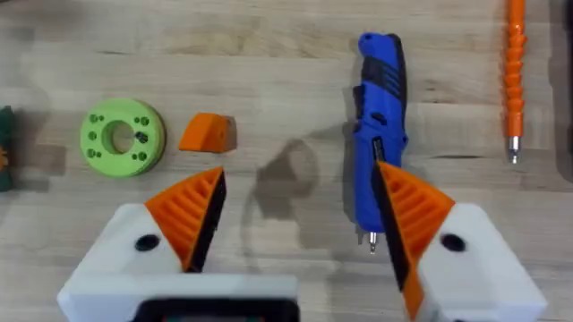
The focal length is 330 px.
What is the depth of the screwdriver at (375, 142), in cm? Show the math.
Actual size ≈ 5.6 cm
Edge pixels: (354, 142), (407, 142)
Size in the image = 407 − 354 = 53 px
Depth = focal length × actual size / size in the image = 330 × 5.6 / 53 = 34.9 cm
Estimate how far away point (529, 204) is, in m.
0.359
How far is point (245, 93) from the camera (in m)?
0.373
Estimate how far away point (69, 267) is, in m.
0.381
